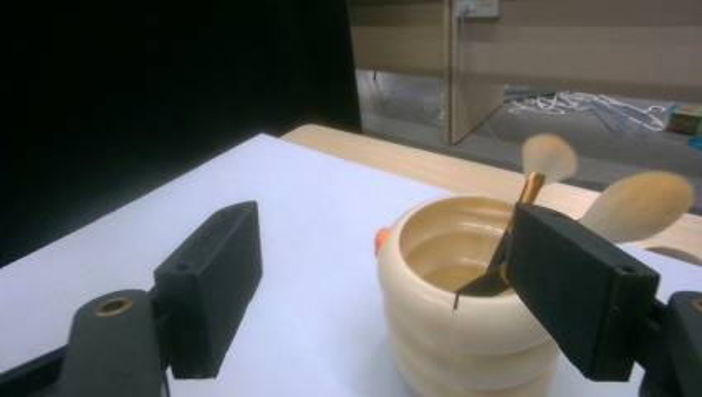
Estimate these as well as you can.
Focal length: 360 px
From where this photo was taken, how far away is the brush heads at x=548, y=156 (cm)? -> 19.0 cm.
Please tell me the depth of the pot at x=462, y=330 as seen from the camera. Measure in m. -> It's about 0.160 m away.
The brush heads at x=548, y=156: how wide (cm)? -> Around 2.6 cm across.
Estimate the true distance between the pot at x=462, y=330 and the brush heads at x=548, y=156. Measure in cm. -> roughly 10.2 cm
